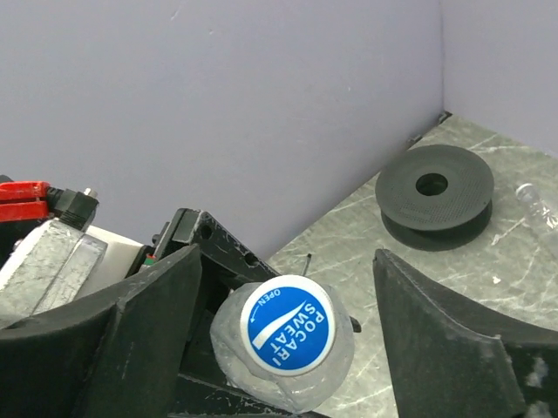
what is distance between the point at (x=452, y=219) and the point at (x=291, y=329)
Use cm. 55.1
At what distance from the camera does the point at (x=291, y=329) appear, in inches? 4.7
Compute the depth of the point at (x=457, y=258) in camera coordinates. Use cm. 62.2
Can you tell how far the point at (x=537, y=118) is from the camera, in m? 0.660
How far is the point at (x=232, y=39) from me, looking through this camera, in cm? 54.6
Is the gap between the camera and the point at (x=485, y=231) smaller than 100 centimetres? yes
